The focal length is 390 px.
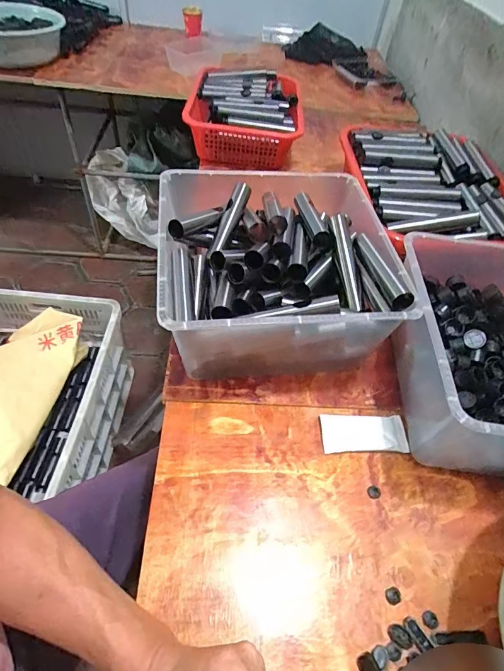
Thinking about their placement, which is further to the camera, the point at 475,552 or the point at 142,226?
the point at 142,226

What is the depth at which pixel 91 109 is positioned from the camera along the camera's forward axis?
1506 mm

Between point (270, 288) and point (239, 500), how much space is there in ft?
0.853

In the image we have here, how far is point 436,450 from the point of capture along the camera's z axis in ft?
1.490

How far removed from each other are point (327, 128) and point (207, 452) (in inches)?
37.54

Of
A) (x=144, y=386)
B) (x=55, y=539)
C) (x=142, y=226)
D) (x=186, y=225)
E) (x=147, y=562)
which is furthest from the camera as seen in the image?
(x=142, y=226)

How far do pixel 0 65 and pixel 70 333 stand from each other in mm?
789

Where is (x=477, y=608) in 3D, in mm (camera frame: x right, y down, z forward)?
(224, 270, 390)

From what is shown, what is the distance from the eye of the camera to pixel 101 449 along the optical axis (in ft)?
3.294

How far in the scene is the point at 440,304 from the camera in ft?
1.798

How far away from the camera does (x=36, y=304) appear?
1088 millimetres

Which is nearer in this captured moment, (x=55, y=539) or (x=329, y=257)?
(x=55, y=539)

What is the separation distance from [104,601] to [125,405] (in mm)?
922

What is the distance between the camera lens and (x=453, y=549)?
16.73 inches

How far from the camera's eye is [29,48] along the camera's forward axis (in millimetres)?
1044

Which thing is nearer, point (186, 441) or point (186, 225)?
point (186, 441)

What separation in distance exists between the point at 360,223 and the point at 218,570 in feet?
1.580

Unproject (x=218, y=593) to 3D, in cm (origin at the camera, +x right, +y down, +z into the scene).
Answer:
(-3.3, 25.2, 38.5)

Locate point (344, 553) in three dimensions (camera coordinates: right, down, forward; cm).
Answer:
(9.7, 22.9, 41.3)

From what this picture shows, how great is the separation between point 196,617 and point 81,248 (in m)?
1.554

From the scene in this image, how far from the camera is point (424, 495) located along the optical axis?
0.460 meters

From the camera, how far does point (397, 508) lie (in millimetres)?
448

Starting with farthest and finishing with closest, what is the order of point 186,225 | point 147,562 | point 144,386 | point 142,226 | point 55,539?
1. point 142,226
2. point 144,386
3. point 186,225
4. point 147,562
5. point 55,539
